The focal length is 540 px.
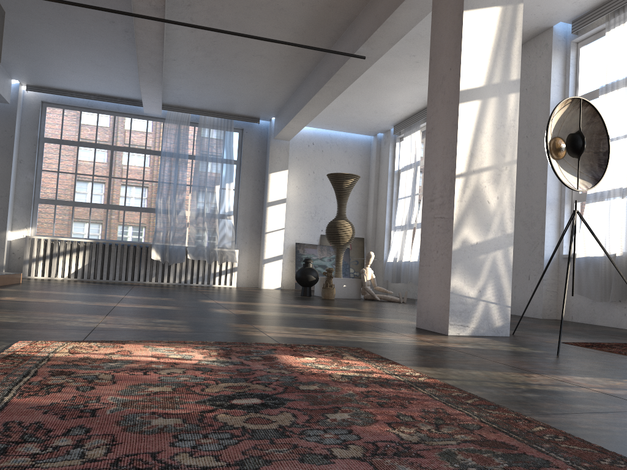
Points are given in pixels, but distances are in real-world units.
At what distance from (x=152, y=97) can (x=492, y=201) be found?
7.88 m

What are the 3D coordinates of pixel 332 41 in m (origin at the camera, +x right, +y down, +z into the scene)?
(-0.06, -3.13, 8.27)

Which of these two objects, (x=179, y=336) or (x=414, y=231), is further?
(x=414, y=231)

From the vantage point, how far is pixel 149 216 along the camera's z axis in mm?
12103

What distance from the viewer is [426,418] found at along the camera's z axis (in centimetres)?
170

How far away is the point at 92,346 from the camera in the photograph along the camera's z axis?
8.78 feet

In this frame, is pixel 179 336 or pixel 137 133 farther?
pixel 137 133

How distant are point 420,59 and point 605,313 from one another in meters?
4.82

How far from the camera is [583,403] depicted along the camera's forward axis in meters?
2.09

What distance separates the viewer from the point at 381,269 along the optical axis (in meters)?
13.0

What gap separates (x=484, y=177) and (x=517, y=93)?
82cm

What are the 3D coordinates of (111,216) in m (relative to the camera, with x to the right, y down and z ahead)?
(-4.93, -0.65, 11.85)

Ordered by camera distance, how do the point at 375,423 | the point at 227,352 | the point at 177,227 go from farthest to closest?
1. the point at 177,227
2. the point at 227,352
3. the point at 375,423

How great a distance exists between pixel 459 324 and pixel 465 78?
6.66 ft

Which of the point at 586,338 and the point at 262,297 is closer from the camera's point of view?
the point at 586,338

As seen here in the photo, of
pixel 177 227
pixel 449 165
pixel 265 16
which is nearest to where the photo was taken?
pixel 449 165

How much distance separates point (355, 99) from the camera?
1092 centimetres

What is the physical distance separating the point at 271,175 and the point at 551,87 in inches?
273

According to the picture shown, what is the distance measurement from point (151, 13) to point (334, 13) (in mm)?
2376

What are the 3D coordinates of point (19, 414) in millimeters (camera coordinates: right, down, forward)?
(-874, 461, 1494)

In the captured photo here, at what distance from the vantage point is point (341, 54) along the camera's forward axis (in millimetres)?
7173

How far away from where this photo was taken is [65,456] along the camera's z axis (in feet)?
3.93

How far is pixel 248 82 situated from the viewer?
10274mm
